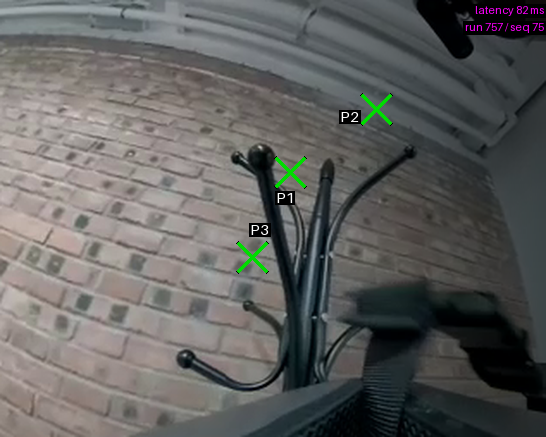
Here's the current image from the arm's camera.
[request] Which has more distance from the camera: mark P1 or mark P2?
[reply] mark P2
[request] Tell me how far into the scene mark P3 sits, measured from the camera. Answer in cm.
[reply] 63.8
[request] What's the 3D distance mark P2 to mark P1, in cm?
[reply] 66.5
